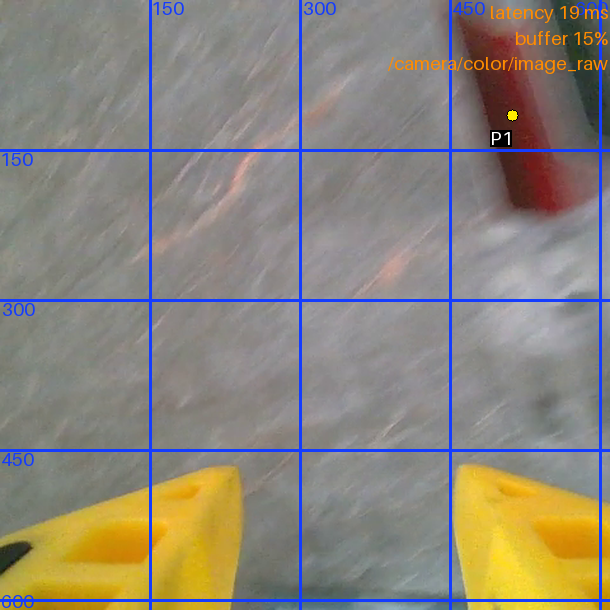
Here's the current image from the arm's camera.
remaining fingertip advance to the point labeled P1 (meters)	0.169
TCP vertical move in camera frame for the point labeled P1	up
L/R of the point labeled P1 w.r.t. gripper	right
